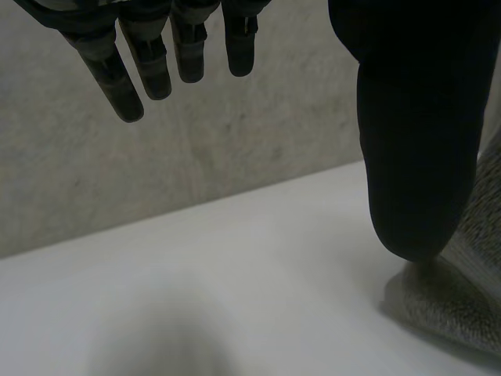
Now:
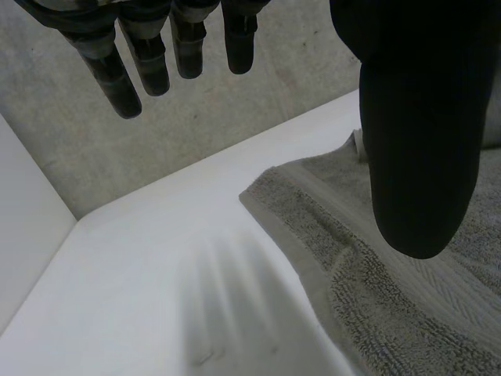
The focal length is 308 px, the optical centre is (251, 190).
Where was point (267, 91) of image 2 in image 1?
[177, 168]
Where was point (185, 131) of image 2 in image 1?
[58, 199]
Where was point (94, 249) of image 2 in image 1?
out of view
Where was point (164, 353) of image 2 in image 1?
out of view
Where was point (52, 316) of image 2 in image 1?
out of view
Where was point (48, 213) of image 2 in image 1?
out of view
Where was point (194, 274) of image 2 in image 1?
out of view
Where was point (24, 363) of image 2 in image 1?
out of view
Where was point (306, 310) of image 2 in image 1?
out of view
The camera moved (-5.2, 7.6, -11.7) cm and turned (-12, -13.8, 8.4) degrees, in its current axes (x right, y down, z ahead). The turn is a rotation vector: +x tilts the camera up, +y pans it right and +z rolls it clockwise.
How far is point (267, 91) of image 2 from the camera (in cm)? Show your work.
Match in image 1: (177, 168)
Lens distortion: small
Without the rotation = (177, 168) rotated by (12, 13.8, -8.4) degrees = (244, 109)
Shift in x = 244 - 267 = -23 px
Pixels from centre = 244 - 251 = -7 px
Depth = (focal length × move right - pixels from centre × move ahead) / shift = (308 × (-5.2) - (-7) × (-11.7)) / (-23) = (-1601.6 - 81.9) / (-23) = -1683.5 / (-23) = 73.2 cm
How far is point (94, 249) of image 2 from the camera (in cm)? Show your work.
Match in image 1: out of view, so can't triangulate
Depth ≈ 50.7 cm
